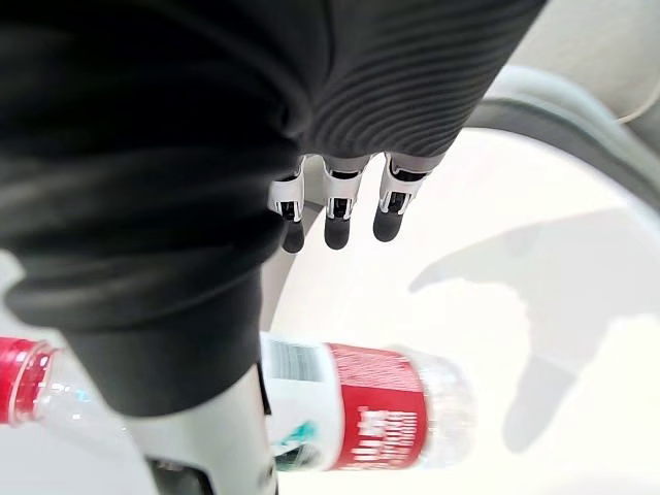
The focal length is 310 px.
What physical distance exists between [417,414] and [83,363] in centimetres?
15.1

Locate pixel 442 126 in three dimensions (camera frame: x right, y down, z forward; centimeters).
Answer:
(2.9, -3.2, 7.3)

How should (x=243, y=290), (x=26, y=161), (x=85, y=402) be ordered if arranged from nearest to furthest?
(x=26, y=161), (x=243, y=290), (x=85, y=402)

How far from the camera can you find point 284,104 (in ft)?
0.170

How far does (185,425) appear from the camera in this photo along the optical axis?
67 mm

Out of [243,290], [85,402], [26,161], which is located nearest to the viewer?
[26,161]

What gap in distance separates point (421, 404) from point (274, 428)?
76 millimetres

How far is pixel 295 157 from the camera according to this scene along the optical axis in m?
0.063

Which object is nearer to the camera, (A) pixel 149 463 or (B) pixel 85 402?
(A) pixel 149 463

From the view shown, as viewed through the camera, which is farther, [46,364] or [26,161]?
[46,364]

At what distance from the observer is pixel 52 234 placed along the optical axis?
0.151 ft

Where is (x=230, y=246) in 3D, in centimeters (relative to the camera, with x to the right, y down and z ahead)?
(-1.7, -0.3, 5.7)

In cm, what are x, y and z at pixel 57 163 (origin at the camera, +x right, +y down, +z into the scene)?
(-3.5, -1.3, 4.1)

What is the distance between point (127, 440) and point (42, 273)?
0.371 ft

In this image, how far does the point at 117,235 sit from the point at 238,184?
20 mm

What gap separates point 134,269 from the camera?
0.167ft

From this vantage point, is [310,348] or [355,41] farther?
[310,348]

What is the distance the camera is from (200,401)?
0.217 feet

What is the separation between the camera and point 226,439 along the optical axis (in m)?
0.072

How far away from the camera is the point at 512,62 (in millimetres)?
325

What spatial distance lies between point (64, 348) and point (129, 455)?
62mm

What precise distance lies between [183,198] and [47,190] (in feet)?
0.056

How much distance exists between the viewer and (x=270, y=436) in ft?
0.469
